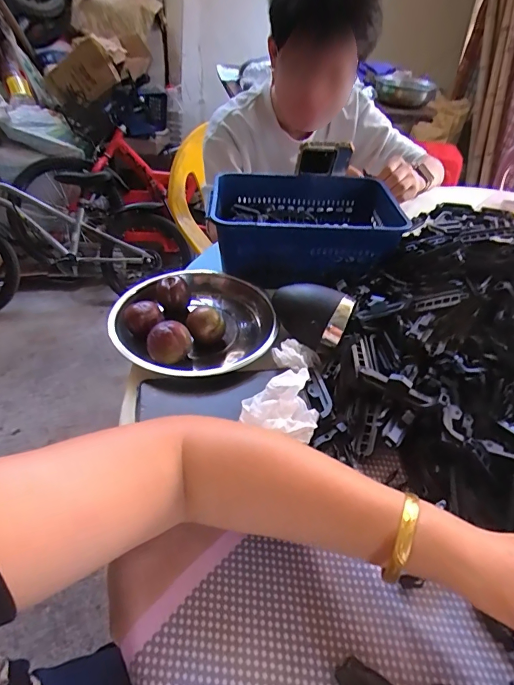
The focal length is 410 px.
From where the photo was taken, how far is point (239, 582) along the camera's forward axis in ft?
0.943

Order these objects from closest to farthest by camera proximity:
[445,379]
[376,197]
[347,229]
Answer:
1. [445,379]
2. [347,229]
3. [376,197]

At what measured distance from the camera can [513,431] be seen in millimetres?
351

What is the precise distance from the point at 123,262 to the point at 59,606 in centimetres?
122.1

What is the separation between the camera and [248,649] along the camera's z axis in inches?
10.22

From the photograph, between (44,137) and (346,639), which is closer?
(346,639)

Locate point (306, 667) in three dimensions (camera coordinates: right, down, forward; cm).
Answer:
(3.1, 20.1, 25.5)

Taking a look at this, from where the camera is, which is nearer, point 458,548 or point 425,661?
point 458,548

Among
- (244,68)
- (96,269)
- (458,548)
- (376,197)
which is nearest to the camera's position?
(458,548)

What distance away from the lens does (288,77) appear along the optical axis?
0.830m

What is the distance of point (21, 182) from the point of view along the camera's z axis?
1.594 metres

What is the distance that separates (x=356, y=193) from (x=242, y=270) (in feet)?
0.795

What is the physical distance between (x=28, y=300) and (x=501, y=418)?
65.33 inches

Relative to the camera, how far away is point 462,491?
32.9cm

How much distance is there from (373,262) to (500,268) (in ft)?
0.503

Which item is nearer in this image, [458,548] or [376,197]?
[458,548]

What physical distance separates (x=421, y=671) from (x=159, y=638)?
0.166 m

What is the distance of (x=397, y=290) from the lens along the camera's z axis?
18.14 inches

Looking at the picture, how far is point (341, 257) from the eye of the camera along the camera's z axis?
53.4 cm

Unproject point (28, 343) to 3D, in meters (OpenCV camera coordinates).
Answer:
(-0.824, 0.005, 1.484)

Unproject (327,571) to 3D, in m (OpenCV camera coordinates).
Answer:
(0.051, 0.165, 0.297)

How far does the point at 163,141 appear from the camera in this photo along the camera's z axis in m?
2.328

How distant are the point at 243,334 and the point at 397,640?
0.319 metres
